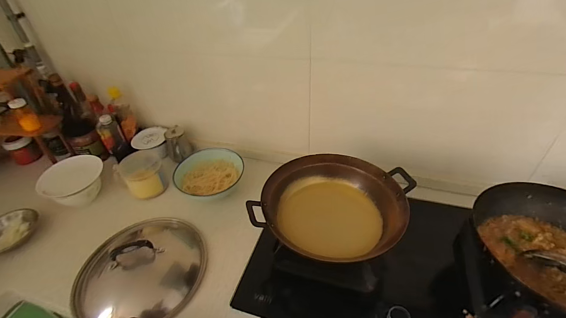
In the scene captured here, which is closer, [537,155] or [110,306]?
[110,306]

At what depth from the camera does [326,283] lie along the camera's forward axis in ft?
2.560

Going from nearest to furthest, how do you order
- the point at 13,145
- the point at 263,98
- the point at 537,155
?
1. the point at 537,155
2. the point at 13,145
3. the point at 263,98

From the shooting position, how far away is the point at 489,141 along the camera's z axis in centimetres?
76.1

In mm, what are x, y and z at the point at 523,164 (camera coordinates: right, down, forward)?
(605, 13, 721)

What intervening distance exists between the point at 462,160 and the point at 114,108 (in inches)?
43.14

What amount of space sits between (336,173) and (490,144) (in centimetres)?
42.8

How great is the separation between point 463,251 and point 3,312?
3.443ft

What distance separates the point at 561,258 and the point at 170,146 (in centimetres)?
100.1

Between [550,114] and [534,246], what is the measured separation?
1.048 feet

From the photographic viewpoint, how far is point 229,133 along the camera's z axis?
3.601ft

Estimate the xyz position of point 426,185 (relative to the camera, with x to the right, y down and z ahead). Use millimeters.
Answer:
(422, 79, 844)

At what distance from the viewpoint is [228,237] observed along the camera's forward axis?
28.99 inches

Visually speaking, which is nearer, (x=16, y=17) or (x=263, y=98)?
(x=16, y=17)

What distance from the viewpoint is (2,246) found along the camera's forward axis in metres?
0.693

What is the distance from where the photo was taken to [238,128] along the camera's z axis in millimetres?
1130

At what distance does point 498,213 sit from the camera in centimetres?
64.0

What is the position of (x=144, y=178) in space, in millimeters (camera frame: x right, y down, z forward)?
(-406, 58, 839)

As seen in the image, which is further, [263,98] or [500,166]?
[263,98]

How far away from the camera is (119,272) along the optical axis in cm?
63.6

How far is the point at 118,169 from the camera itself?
0.834m

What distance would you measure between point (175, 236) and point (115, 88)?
56.3 centimetres

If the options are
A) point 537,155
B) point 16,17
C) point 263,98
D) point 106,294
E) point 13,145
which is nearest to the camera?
point 106,294
